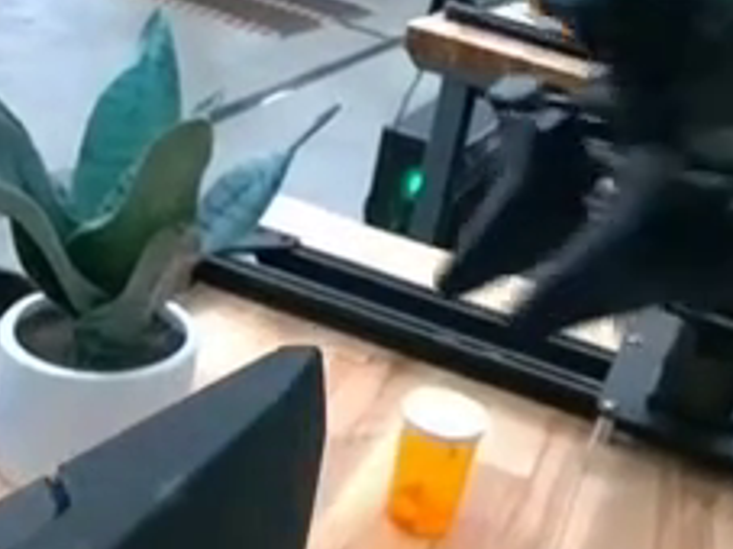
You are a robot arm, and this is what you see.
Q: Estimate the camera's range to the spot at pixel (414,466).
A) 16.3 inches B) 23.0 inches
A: B
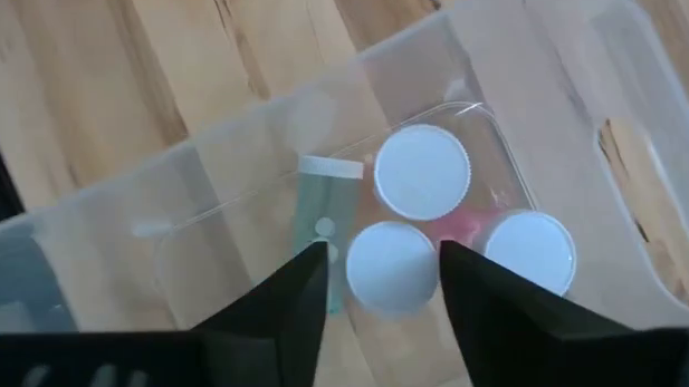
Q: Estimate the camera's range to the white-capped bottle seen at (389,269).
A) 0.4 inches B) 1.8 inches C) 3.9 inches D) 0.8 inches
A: C
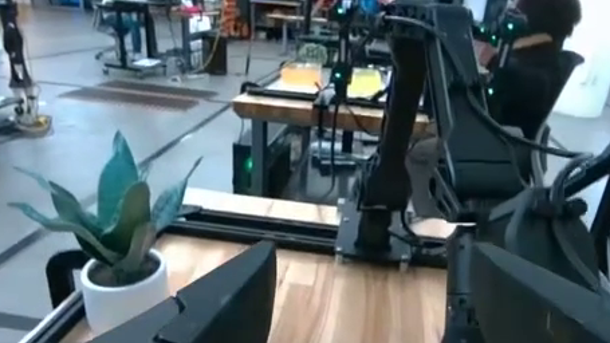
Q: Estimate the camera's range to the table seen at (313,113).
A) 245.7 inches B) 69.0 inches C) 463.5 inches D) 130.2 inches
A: B
